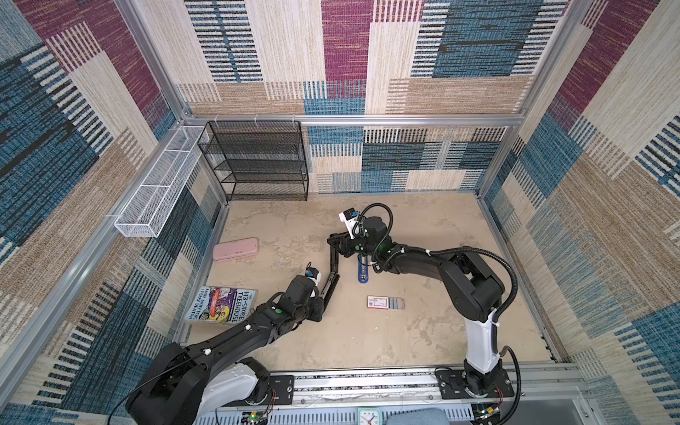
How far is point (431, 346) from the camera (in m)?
0.82
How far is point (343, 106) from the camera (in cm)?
96.2
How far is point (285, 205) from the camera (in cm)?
120.6
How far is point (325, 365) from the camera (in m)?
0.79
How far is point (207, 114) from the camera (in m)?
0.95
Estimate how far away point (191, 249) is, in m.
1.00
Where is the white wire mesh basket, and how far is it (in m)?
(151, 206), 0.732 m
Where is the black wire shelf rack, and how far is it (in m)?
(254, 160), 1.133 m
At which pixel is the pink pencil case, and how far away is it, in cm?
(248, 247), 103.0 cm
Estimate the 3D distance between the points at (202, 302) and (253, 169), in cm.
57.3
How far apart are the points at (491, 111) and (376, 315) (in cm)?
84.3
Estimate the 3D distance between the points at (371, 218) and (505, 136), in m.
0.70
